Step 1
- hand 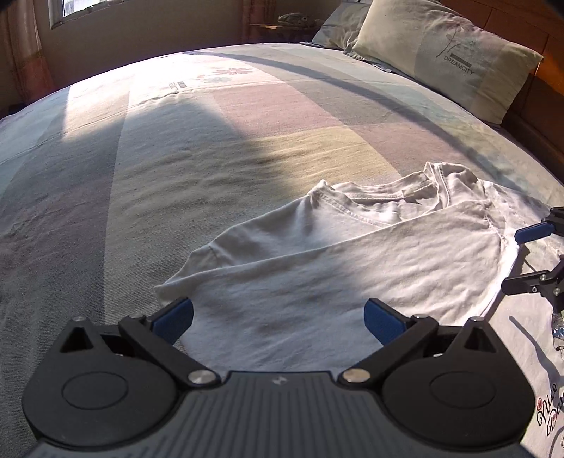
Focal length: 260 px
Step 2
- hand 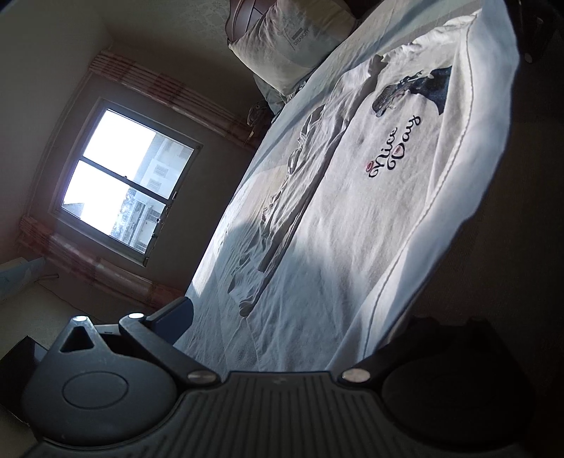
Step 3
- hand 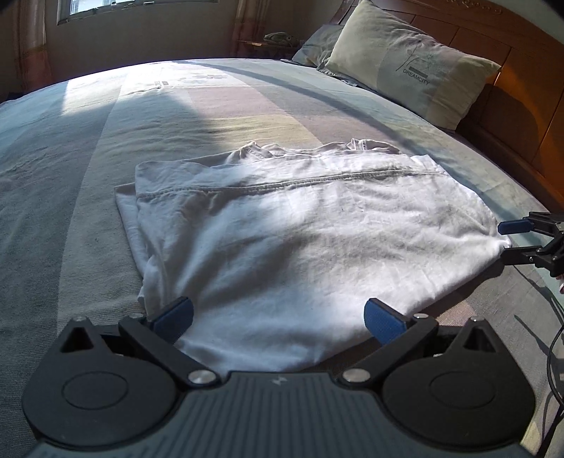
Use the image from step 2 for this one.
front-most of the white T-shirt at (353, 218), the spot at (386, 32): white T-shirt at (353, 218)
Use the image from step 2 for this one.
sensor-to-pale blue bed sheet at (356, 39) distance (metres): 0.57
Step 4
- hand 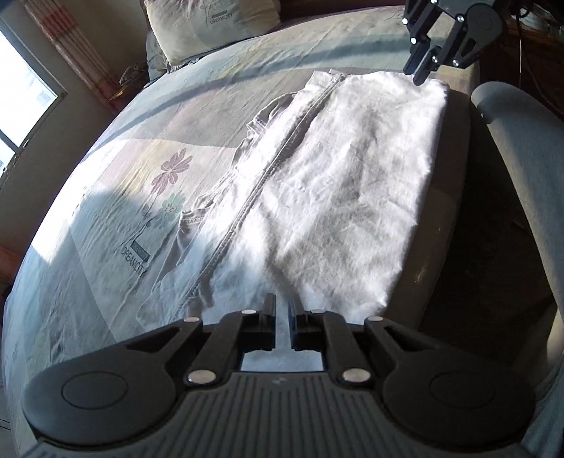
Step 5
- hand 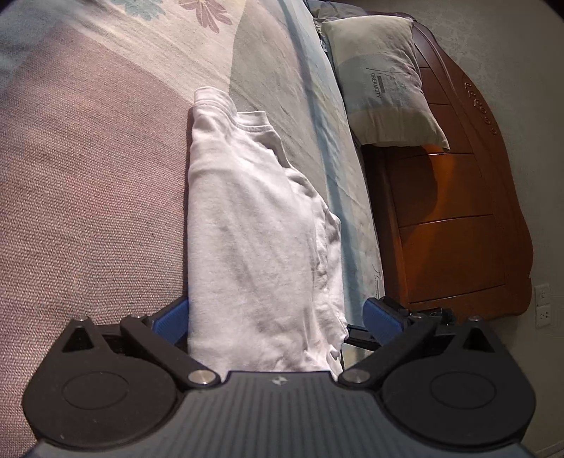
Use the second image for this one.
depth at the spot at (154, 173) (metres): 2.51
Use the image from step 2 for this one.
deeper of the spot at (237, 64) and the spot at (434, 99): spot at (237, 64)
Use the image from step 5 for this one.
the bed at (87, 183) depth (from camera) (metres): 0.10
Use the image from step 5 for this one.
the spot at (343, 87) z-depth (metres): 0.80
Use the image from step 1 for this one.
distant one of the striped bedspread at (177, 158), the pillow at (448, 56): pillow
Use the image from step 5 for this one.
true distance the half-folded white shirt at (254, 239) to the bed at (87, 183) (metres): 0.12
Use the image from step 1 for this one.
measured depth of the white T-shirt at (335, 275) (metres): 0.21
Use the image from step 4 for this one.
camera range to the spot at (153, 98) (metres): 0.90
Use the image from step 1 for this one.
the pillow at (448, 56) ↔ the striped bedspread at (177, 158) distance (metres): 0.84
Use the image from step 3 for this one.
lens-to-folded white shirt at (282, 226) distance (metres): 0.24
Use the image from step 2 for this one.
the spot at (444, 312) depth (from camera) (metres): 0.11
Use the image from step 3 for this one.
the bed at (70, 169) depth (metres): 0.26
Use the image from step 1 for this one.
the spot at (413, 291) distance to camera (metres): 0.20
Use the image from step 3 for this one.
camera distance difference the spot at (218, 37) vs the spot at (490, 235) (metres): 1.40
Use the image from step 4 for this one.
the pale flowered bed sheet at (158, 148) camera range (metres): 0.54
